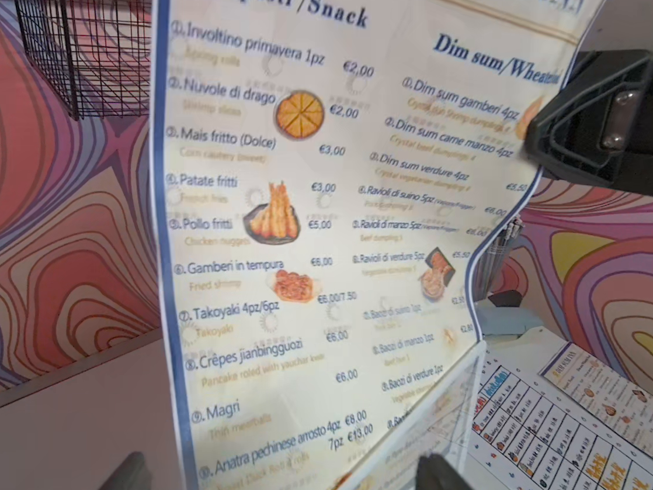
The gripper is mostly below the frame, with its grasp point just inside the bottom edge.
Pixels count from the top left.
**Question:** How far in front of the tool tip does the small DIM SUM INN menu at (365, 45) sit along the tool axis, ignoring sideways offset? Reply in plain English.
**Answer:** 9.9 cm.

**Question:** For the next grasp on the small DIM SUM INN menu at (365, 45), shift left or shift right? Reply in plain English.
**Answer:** Easy: right.

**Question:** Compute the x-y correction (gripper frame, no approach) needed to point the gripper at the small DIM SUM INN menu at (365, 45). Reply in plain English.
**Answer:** The gripper should go 3.2 cm right and 8.7 cm up.

